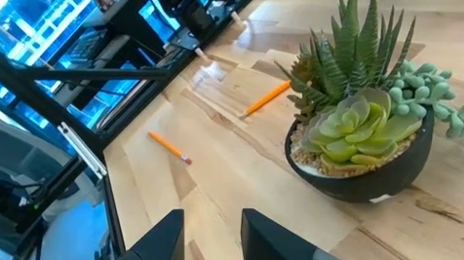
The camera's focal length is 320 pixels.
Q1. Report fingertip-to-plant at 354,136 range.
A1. 5.6 in

